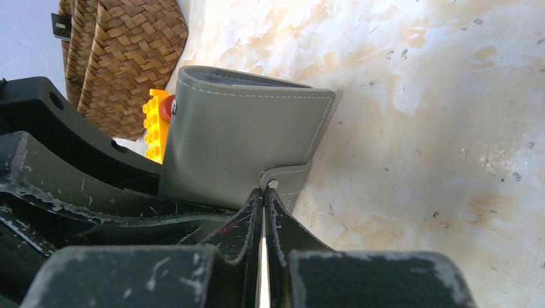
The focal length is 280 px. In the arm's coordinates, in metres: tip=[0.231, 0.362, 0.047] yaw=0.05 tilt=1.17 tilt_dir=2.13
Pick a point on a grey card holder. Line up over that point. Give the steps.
Grey card holder: at (247, 128)
Spot straight below the gripper: (265, 194)
Offset right in the image ≈ 0.015 m (measured in the arm's xy plane; from this camera angle, the point appears left of the landing spot)
Offset up in the image ≈ 0.031 m
Image right, in the arm's axes = (cos(yaw), sin(yaw)) = (cos(0.05), sin(0.05)) = (0.999, 0.050)
Image up, in the arm's axes = (-sin(yaw), cos(yaw)) = (-0.050, 0.999)
Move = offset right * image right + offset up * image up = 0.015 * (0.999, 0.050) + 0.031 * (-0.050, 0.999) = (0.013, 0.032) m
New position = tip + move = (0.231, 0.362) + (0.013, 0.032) = (0.244, 0.394) m
Length of the move = sqrt(0.013^2 + 0.032^2) = 0.035 m
Lined up already (within 0.02 m)? 0.035 >= 0.02, so no
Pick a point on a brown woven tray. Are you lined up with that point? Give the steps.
Brown woven tray: at (121, 51)
Spot straight below the gripper: (265, 194)
Offset right in the image ≈ -0.173 m
Offset up in the image ≈ 0.127 m
Image right, in the arm's axes = (cos(yaw), sin(yaw)) = (cos(0.05), sin(0.05)) = (0.999, 0.050)
Image up, in the arm's axes = (-sin(yaw), cos(yaw)) = (-0.050, 0.999)
Move = offset right * image right + offset up * image up = -0.173 * (0.999, 0.050) + 0.127 * (-0.050, 0.999) = (-0.179, 0.118) m
New position = tip + move = (0.231, 0.362) + (-0.179, 0.118) = (0.052, 0.480) m
Length of the move = sqrt((-0.179)^2 + 0.118^2) = 0.214 m
Lined up (within 0.02 m)? 0.214 >= 0.02, so no
